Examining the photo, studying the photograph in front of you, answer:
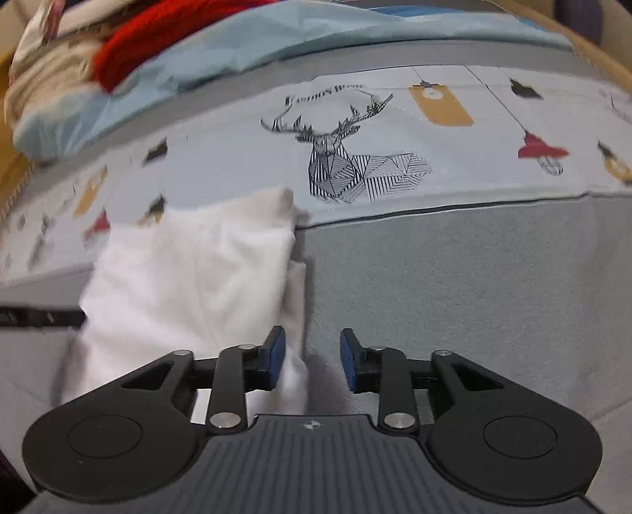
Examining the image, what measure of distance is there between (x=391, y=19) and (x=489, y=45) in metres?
0.243

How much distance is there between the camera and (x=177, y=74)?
1.797 feet

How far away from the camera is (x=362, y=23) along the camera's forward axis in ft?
1.561

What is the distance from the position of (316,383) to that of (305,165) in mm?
224

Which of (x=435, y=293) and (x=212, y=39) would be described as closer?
(x=435, y=293)

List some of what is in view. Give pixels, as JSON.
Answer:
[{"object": "garment", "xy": [189, 269]}]

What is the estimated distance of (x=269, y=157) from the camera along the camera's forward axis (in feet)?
1.095

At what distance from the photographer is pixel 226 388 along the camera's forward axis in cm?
7.0

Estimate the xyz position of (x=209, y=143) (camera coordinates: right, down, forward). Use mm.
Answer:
(-155, -182, 395)

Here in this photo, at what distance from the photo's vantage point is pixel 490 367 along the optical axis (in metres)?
0.165

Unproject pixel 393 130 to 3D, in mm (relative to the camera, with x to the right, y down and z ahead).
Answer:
(94, -158, 310)

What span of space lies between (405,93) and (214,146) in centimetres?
28.2

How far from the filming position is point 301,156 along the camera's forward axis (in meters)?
0.321

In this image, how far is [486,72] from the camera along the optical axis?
352 millimetres

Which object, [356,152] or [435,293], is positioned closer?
[435,293]

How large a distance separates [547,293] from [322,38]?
0.594 m

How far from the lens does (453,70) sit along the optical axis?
0.368 m

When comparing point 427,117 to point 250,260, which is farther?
point 427,117
